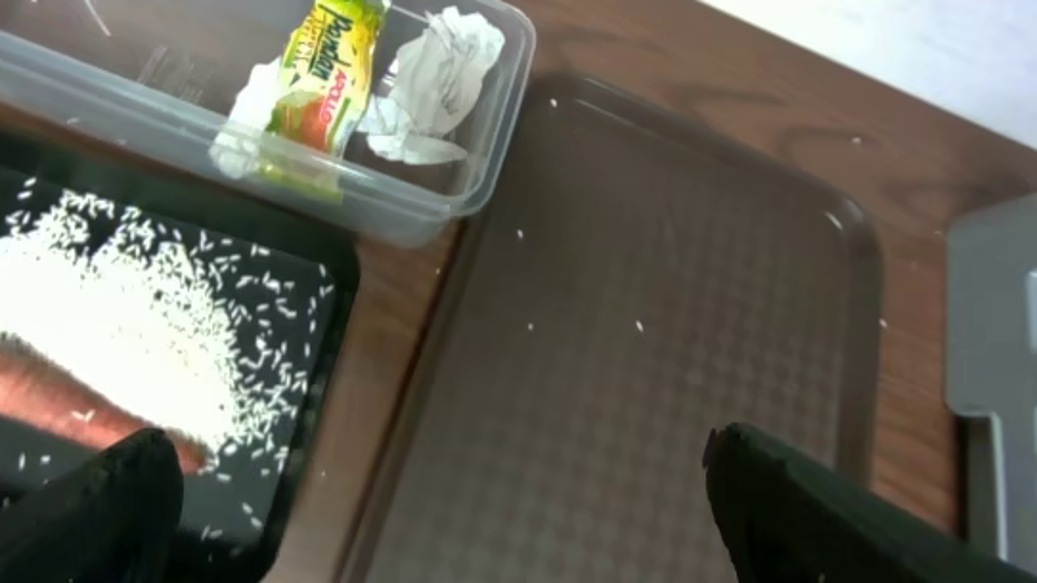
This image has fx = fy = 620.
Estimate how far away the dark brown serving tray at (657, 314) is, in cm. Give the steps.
Real size: about 30.5 cm
Edge pixels: (437, 319), (868, 473)
Size in the image = sqrt((868 - 437)^2 + (473 - 319)^2) = 458 px
Depth = focal length * real size / size in the image = 620 * 30.5 / 458 = 41.3 cm
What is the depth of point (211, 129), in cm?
29.5
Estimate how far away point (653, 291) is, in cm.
41.9
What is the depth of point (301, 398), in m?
0.35
